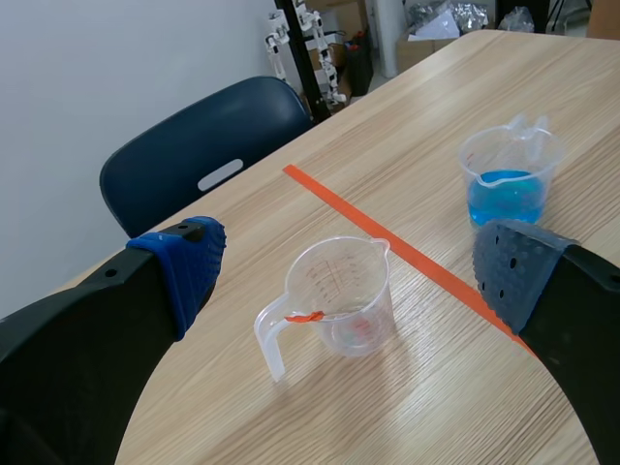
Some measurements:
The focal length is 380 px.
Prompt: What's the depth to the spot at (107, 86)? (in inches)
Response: 43.5 in

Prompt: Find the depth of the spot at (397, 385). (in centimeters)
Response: 33.8 cm

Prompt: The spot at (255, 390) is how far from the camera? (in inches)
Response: 14.7 in

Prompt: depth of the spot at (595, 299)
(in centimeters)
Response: 7.7 cm

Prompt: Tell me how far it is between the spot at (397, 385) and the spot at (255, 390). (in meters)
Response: 0.139 m

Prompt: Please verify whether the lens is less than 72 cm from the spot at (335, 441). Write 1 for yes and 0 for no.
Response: 1

